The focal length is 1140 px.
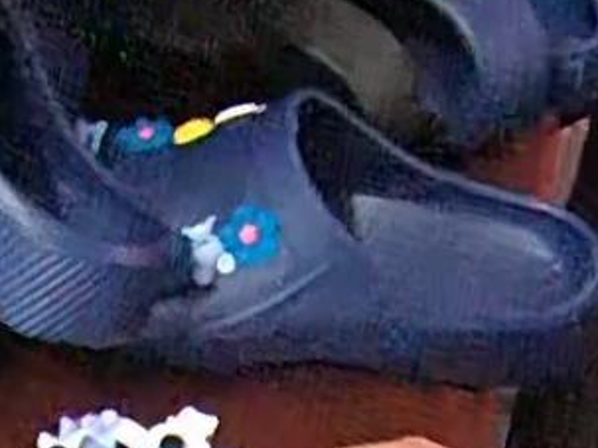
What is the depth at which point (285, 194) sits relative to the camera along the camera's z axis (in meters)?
0.47

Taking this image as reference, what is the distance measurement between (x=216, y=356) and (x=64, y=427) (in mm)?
72

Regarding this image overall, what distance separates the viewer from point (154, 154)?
0.51 metres

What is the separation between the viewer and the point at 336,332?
48.9cm

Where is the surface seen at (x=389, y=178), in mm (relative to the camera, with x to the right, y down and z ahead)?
(41, -21, 525)

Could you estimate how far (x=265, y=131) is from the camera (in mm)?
491

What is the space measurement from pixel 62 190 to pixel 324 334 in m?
0.13

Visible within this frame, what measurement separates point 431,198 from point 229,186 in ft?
0.33

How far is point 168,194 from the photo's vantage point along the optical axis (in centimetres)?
49.4

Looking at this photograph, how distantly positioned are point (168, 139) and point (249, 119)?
0.04 m

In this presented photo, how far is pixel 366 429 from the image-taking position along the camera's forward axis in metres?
0.51

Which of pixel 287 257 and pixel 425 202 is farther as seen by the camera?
pixel 425 202

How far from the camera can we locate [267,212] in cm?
46.8

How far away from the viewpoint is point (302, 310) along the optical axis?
48.5 cm

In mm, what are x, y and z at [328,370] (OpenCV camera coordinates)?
(13, 63, 497)

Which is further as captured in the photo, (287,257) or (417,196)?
(417,196)

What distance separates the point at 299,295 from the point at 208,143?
82 millimetres

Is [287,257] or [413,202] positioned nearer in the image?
[287,257]

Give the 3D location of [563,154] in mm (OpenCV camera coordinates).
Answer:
(174, -46, 766)

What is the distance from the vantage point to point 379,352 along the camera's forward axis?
498mm

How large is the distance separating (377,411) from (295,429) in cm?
3.8
